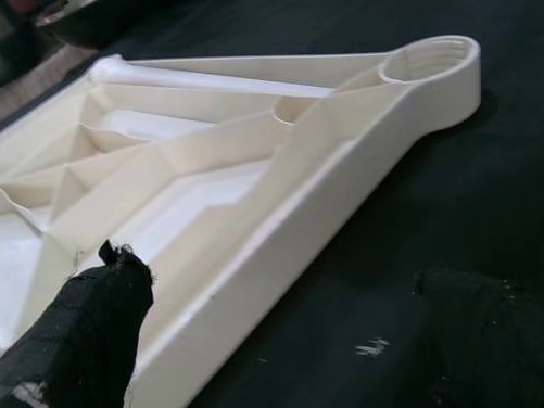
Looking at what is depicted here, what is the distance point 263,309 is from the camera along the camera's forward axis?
19.2 centimetres

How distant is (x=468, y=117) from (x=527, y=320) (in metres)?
0.201

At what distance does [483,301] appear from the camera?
0.264ft

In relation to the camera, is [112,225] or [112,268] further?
[112,225]

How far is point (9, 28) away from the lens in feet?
3.412

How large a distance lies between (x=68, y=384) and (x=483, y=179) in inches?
7.85

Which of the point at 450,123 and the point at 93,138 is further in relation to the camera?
the point at 93,138

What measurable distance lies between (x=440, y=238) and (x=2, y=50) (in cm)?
114.9

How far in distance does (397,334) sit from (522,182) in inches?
3.66

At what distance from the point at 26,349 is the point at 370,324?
0.137m

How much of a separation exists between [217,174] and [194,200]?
0.026 metres

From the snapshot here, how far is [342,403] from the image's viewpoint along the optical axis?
0.156m

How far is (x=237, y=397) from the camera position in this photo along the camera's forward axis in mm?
173

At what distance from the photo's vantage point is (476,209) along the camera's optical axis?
0.199 meters

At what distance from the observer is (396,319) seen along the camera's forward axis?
0.567ft

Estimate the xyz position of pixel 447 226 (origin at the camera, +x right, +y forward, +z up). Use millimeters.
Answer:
(77, 197, -10)

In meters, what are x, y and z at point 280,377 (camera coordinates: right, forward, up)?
(0.003, 0.172, -0.068)

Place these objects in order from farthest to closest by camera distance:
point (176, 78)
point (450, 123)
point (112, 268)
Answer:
point (176, 78) → point (450, 123) → point (112, 268)

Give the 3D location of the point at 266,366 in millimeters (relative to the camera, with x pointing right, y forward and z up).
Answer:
(-2, 178, -66)

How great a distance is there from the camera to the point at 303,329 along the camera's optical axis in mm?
185

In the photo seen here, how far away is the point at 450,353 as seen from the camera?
0.090m

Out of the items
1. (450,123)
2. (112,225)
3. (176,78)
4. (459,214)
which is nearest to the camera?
(459,214)

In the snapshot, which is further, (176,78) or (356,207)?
(176,78)
